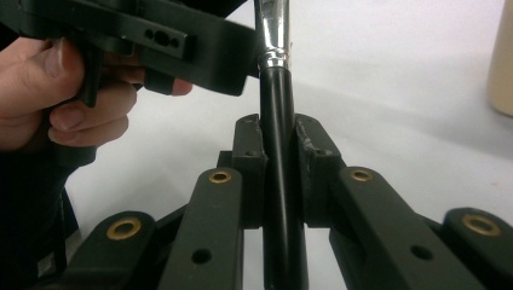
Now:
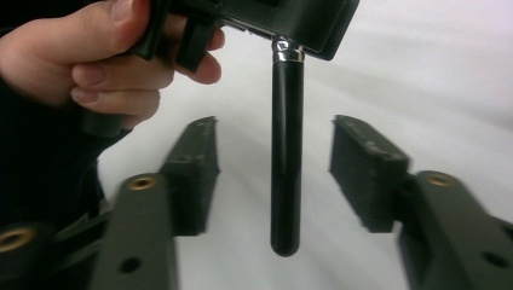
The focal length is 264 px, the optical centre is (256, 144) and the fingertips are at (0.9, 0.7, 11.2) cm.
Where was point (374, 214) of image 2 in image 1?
[310, 210]
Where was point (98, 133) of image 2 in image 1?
[70, 165]
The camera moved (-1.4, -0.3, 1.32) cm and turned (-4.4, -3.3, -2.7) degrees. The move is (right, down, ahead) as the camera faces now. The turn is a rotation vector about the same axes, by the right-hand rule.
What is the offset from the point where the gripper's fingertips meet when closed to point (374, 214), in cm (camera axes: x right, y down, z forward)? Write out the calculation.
Same point in image 1: (310, 210)
Lens distortion: small
Without the rotation = (310, 210) rotated by (4.4, 3.3, 2.7) degrees = (322, 192)
Disparity in x = 322 - 374 = -52 px
Pixels from centre = 322 - 256 = 66 px
Depth = (focal length * move right - pixels from centre * move ahead) / disparity = (264 * (-1.4) - 66 * 1.32) / (-52) = (-369.6 - 87.12) / (-52) = -456.72 / (-52) = 8.8 cm
Right of the camera = (x - centre x) * depth / focal length = (374 - 256) * 8.8 / 264 = 3.9 cm
Down from the camera = (y - centre y) * depth / focal length = (214 - 144) * 8.8 / 264 = 2.3 cm
From the fingertips = (right, down, depth) - fingertips = (3.9, 2.3, 8.8) - (0.9, 0.7, 11.2) = (3.0, 1.6, -2.4) cm
Would the fingertips close on that exact spot? maybe
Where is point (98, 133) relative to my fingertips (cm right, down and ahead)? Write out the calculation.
Same point in image 1: (70, 165)
Lens distortion: small
Without the rotation = (70, 165) rotated by (4.4, 3.3, 2.7) degrees = (92, 136)
Disparity in x = 92 - 98 = -6 px, too small to triangulate
Estimated depth ≈ 15.8 cm
Right of the camera = (x - centre x) * depth / focal length = (98 - 256) * 15.8 / 264 = -9.5 cm
Down from the camera = (y - centre y) * depth / focal length = (133 - 144) * 15.8 / 264 = -0.7 cm
From the fingertips = (right, down, depth) - fingertips = (-9.5, -0.7, 15.8) - (0.9, 0.7, 11.2) = (-10.4, -1.4, 4.6) cm
Would the fingertips close on that exact spot? no
